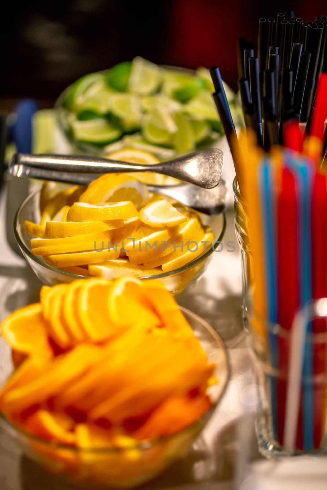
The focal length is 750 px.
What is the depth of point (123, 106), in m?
0.86
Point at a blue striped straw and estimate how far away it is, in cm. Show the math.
Position in the image: (306, 285)
Opposite edges: (298, 160), (308, 450)
Size in pixels = sqrt((308 - 298)^2 + (450 - 160)^2) = 290 px
Actual size ≈ 17.0 cm
Distance = focal length * actual size / size in pixels = 750 * 17.0 / 290 = 44.0 cm
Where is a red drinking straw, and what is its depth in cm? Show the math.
Position in the image: (287, 279)
Opposite edges: (281, 442), (289, 169)
Size in pixels = sqrt((289 - 281)^2 + (442 - 169)^2) = 273 px
Actual size ≈ 16.1 cm
Distance = focal length * actual size / size in pixels = 750 * 16.1 / 273 = 44.2 cm
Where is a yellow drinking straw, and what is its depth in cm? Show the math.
Position in the image: (253, 221)
Opposite edges: (247, 128), (264, 338)
Size in pixels = sqrt((264 - 247)^2 + (338 - 128)^2) = 211 px
Actual size ≈ 12.6 cm
Distance = focal length * actual size / size in pixels = 750 * 12.6 / 211 = 44.8 cm
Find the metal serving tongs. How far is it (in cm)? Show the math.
Position in the image: (176, 167)
Opposite edges: (9, 163), (226, 185)
Size in pixels = sqrt((226 - 9)^2 + (185 - 163)^2) = 218 px
Actual size ≈ 19.0 cm
Distance = focal length * actual size / size in pixels = 750 * 19.0 / 218 = 65.4 cm
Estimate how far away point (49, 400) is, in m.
0.47
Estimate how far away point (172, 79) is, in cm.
93.3
